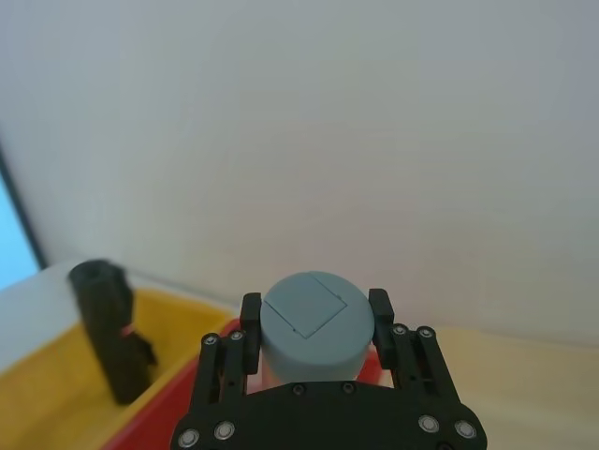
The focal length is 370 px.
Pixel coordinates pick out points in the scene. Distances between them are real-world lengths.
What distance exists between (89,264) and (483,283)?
398 mm

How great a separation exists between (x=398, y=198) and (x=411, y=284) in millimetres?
101

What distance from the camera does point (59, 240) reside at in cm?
81.1

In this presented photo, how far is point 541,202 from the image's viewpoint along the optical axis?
0.315 m

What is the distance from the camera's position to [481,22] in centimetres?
28.3

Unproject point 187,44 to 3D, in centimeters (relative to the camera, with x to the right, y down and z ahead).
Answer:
(-12.9, -20.6, 41.7)

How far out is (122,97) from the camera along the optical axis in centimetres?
50.4

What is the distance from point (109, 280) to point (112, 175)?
294 mm

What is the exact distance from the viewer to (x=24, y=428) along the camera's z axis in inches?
15.22

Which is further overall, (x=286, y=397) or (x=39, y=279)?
(x=39, y=279)

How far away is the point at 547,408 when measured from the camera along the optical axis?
339 millimetres

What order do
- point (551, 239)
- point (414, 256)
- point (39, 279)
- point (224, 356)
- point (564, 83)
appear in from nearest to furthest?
1. point (224, 356)
2. point (564, 83)
3. point (551, 239)
4. point (414, 256)
5. point (39, 279)

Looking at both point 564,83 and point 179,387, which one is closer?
point 564,83

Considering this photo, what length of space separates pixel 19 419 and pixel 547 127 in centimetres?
57.8

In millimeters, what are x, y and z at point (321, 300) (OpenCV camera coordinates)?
(9, 32, 159)

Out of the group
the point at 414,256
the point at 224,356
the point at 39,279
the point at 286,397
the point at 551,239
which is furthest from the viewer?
the point at 39,279

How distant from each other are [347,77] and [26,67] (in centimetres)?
57.4

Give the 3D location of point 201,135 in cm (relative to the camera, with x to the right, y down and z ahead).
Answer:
(-12.3, -11.1, 45.5)

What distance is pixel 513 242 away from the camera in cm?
33.9

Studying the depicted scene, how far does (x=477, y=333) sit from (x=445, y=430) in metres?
0.315

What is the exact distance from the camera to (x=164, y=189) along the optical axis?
53.6 centimetres

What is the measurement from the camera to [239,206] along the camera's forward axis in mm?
473
